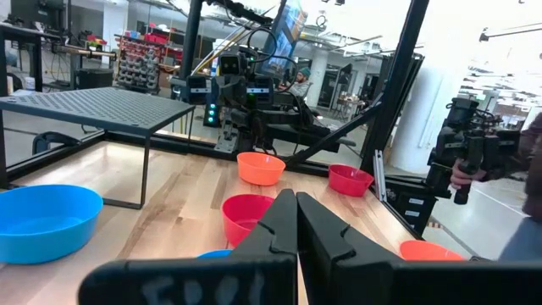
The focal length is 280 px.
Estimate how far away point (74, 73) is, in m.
3.34
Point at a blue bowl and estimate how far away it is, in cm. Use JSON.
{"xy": [49, 213], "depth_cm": 35.0}
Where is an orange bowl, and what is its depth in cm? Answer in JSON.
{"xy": [264, 173], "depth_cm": 59.4}
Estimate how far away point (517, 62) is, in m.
3.01
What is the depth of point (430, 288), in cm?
3.6
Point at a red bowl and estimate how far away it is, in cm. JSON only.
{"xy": [351, 181], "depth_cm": 65.8}
